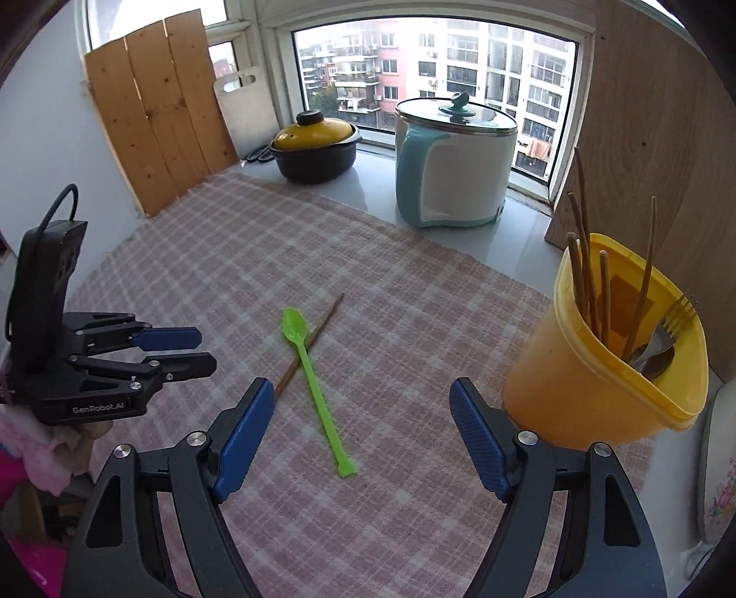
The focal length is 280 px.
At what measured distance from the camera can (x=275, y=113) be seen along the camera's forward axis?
24.06 inches

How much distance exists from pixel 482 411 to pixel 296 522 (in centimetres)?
19.2

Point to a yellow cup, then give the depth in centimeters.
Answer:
[598,367], 10.0 centimeters

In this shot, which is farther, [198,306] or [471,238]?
[471,238]

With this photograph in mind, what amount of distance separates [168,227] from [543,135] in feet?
2.356

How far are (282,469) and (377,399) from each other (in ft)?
0.345

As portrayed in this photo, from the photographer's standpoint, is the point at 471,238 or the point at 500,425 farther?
the point at 471,238

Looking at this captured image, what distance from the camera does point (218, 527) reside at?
4.1 cm

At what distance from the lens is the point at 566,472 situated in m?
0.054

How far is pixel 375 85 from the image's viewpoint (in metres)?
0.481

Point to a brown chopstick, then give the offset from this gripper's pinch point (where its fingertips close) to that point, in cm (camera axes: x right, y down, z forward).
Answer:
[317, 333], offset (-4.7, -0.9, 15.4)

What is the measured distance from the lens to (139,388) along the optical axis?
0.116 meters

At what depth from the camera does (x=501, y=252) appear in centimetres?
33.9

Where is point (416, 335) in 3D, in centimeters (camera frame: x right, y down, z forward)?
(5.3, 2.9, 27.4)

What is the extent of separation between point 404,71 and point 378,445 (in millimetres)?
625

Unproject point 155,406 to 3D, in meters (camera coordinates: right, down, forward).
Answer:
(-0.231, 0.112, 0.238)

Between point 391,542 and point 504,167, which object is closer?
point 391,542

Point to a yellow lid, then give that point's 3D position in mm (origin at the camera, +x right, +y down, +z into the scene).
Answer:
(313, 134), at (-84, -288, 409)

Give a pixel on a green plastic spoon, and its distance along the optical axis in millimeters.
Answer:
(313, 382), 247 millimeters

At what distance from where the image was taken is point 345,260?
344mm

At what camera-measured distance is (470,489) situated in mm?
182
